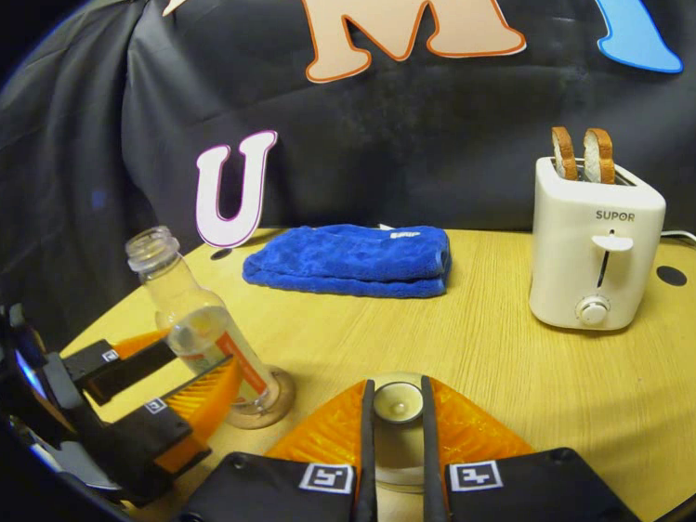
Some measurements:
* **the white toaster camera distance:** 7.4 inches.
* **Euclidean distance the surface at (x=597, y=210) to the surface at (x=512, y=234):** 12.9 inches.
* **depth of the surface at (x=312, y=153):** 23.7 inches.
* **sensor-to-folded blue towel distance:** 17.5 inches.
